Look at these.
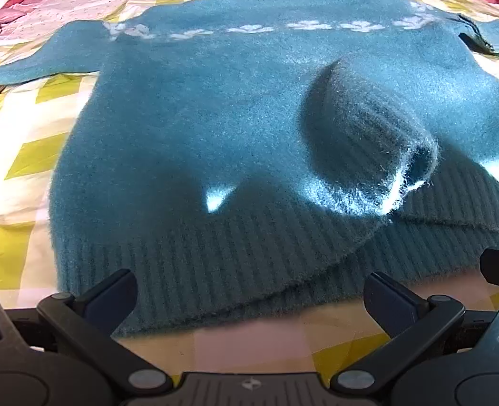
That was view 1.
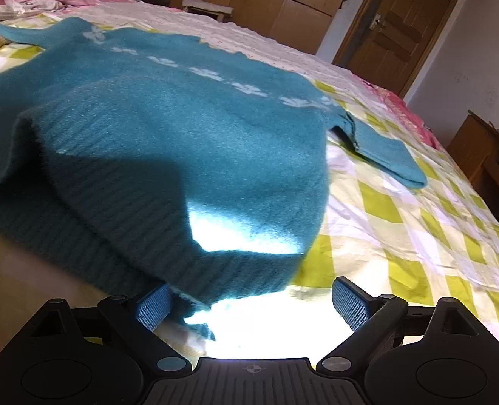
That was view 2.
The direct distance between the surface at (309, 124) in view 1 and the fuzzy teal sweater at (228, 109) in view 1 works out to 7.1 centimetres.
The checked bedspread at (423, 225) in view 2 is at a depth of 31.0 centimetres.
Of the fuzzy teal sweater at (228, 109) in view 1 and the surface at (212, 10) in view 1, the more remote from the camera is the surface at (212, 10) in view 1.
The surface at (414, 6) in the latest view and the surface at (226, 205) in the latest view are 312.5 centimetres apart.
